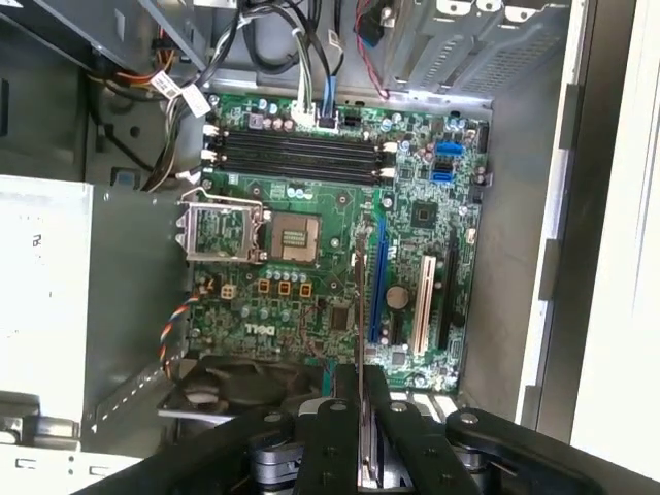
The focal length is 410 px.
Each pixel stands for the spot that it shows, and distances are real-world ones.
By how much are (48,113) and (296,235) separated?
21.7 cm

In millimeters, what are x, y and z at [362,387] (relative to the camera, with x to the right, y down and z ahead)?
(11, 48, 143)

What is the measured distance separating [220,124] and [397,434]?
31.3cm

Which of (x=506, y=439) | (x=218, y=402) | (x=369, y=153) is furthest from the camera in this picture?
(x=369, y=153)

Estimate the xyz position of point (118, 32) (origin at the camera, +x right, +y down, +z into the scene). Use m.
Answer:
(-0.152, -0.157, 0.288)

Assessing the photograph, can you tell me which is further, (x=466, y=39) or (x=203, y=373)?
(x=203, y=373)

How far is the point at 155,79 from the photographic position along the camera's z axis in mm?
314

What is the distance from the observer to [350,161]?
1.138 ft

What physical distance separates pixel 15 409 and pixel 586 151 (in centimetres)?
32.2

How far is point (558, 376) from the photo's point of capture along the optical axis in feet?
0.68

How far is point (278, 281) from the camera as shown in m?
0.36

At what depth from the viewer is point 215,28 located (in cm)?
34.9

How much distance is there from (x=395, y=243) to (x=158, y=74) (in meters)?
0.24

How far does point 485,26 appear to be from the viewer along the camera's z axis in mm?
226

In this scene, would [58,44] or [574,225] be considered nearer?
[574,225]

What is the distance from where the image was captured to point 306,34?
317 millimetres

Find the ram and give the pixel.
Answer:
[360, 299]

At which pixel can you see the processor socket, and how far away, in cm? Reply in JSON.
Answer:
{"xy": [294, 235], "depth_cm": 35.7}

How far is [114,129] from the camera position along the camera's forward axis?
360mm
